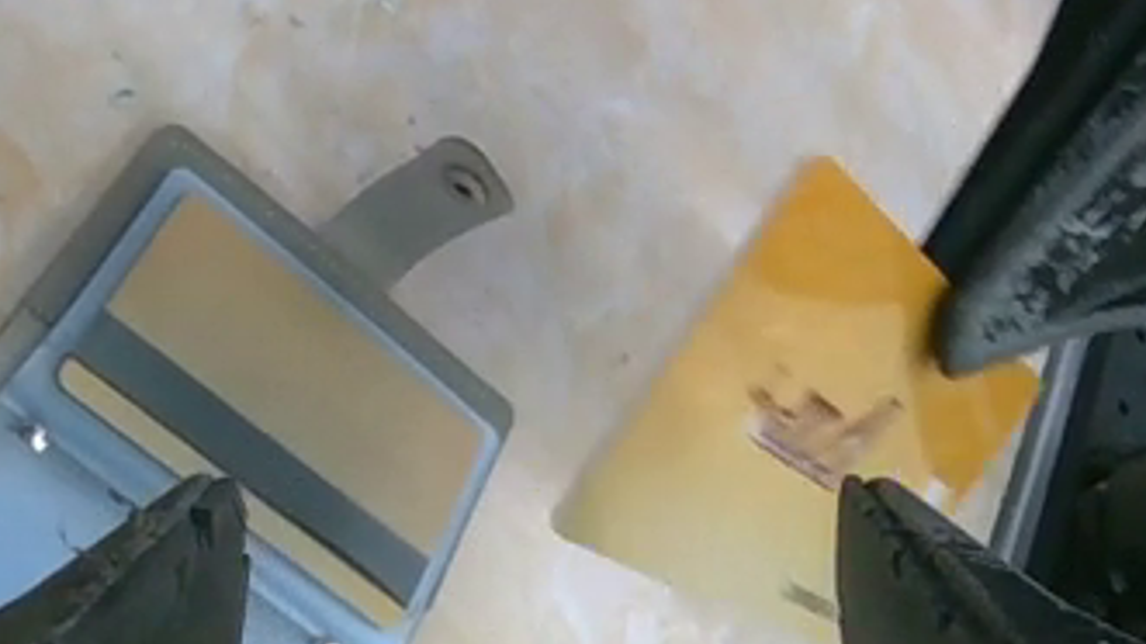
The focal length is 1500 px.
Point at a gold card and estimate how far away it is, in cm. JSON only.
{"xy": [801, 399], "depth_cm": 18.7}
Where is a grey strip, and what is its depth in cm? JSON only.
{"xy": [140, 372], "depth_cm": 28.7}
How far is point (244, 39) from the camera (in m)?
0.34
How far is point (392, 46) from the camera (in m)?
0.37
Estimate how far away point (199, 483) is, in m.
0.15
